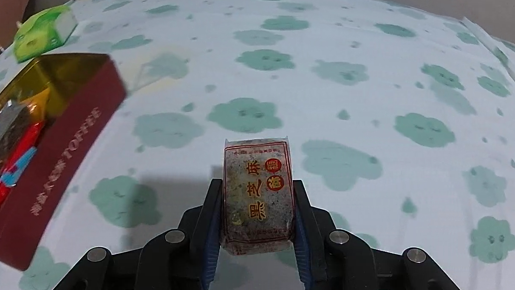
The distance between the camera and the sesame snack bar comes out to 10 centimetres.
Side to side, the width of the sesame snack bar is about 3 centimetres.
